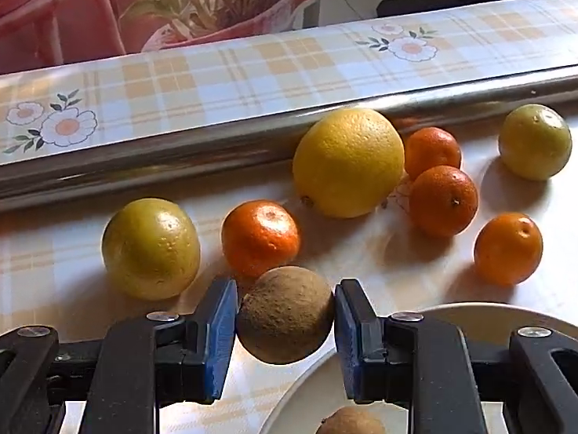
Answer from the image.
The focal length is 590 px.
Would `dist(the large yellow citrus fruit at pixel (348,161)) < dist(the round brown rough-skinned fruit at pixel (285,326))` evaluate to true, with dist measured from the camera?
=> no
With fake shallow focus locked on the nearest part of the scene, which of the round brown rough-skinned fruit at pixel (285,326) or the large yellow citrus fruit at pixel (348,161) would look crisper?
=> the round brown rough-skinned fruit
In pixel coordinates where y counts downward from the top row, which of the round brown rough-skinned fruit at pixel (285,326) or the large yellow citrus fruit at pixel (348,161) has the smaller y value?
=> the large yellow citrus fruit
